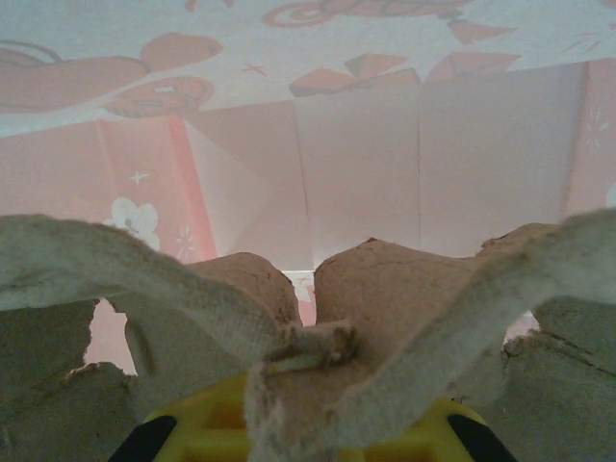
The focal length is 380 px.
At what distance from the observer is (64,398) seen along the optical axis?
9.9 centimetres

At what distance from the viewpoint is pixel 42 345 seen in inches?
3.76

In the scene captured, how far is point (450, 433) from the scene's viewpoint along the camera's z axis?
0.189ft

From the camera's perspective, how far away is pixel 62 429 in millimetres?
96

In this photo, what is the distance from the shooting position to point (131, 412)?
112 mm

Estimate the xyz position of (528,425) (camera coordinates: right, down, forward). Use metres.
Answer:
(0.058, 0.050, 0.096)

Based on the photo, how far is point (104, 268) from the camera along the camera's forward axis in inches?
2.61

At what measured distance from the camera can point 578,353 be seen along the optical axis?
0.089m

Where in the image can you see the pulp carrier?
[385,289]

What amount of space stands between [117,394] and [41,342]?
0.027 m

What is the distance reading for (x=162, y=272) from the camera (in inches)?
2.60

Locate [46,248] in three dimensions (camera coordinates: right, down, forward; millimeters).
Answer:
(-45, 3, 65)

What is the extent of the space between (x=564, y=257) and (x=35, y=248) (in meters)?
0.088
